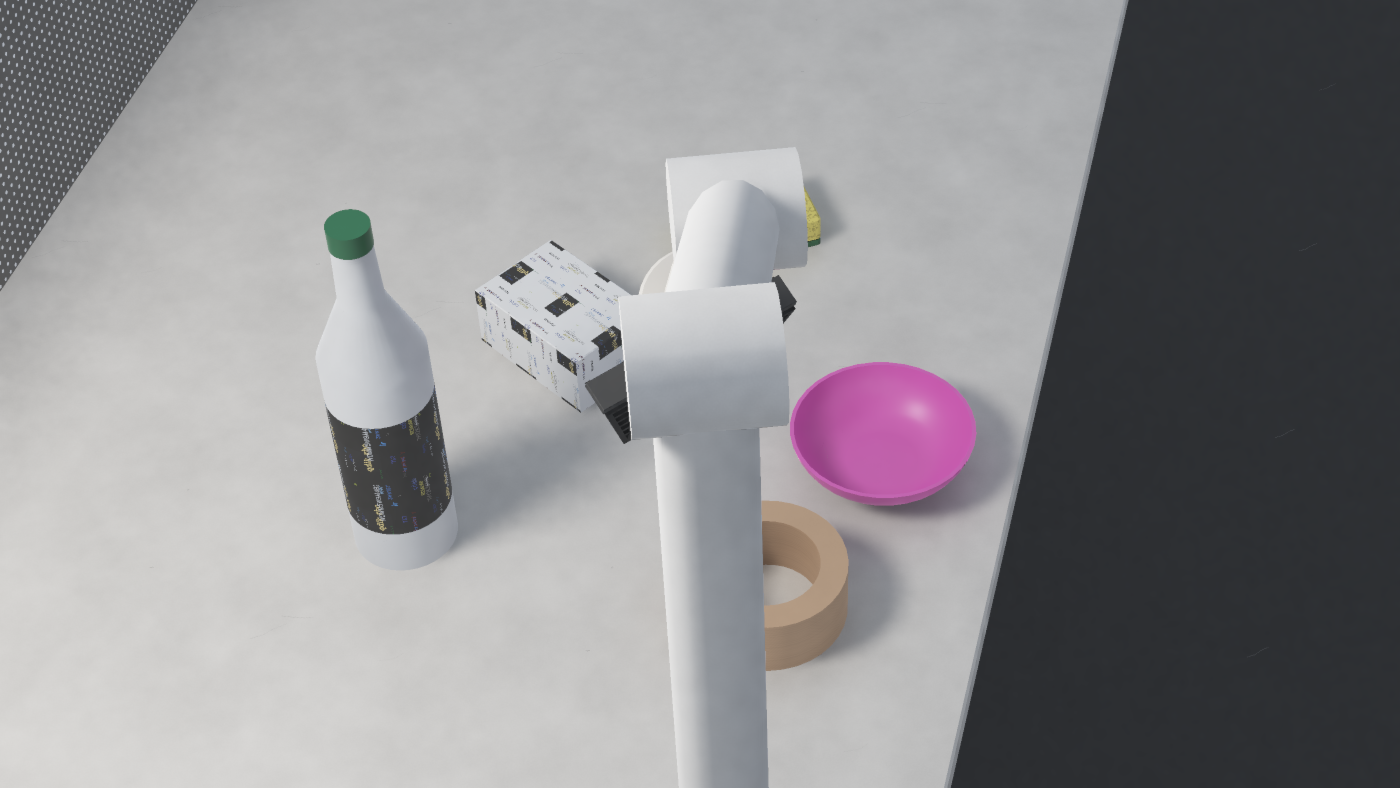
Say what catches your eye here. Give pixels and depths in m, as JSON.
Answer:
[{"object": "bottle", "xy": [382, 410], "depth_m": 1.560}]

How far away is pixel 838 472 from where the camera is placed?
172.5cm

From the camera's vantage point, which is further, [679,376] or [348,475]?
[348,475]

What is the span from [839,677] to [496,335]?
413 millimetres

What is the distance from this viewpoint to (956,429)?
68.04 inches

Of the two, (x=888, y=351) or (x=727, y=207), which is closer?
(x=727, y=207)

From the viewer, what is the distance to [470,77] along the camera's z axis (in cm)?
207.4

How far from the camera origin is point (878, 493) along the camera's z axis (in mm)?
1709

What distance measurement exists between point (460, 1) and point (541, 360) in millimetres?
512

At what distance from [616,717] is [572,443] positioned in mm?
258

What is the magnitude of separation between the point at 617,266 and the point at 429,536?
0.335 m

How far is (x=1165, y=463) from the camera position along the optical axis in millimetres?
2706

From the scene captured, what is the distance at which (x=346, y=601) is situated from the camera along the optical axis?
166.1 centimetres

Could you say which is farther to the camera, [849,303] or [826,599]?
[849,303]

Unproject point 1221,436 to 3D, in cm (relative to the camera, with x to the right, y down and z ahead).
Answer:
(61.3, 5.0, 273.2)

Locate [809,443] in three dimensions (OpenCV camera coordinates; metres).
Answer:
(0.082, 0.037, 1.729)

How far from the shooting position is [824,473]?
67.55 inches

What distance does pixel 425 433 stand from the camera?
1598 millimetres
